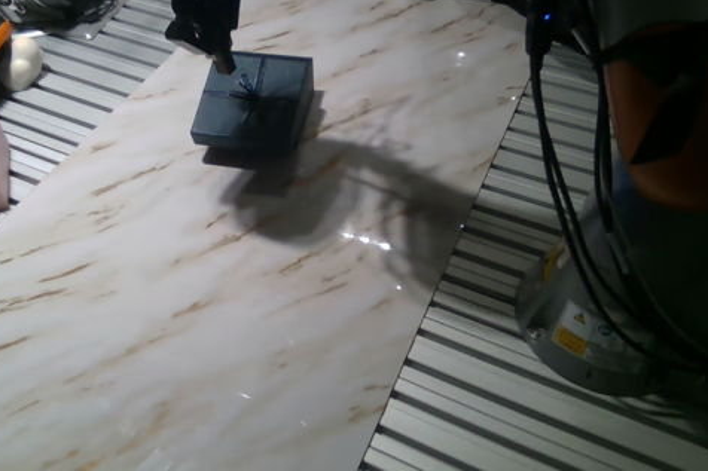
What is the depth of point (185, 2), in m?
0.739
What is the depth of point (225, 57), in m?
0.817
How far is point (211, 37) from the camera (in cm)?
78.8
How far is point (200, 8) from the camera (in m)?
0.759
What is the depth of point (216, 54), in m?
0.808
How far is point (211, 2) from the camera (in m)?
0.762
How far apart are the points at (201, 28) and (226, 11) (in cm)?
3.6
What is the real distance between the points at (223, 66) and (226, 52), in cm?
1.7
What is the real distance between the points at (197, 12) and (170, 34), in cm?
3.9
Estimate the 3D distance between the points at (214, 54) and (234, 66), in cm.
3.6
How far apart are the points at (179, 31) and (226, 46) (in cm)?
8.8
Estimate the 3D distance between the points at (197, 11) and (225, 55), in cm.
7.4
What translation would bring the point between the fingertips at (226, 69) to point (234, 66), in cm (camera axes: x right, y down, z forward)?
1.0, -0.2, -0.6
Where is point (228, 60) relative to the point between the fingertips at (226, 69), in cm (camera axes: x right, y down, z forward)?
0.3, -0.9, -0.8
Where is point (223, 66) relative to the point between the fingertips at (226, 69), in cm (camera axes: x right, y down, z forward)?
-0.1, 0.0, -1.7
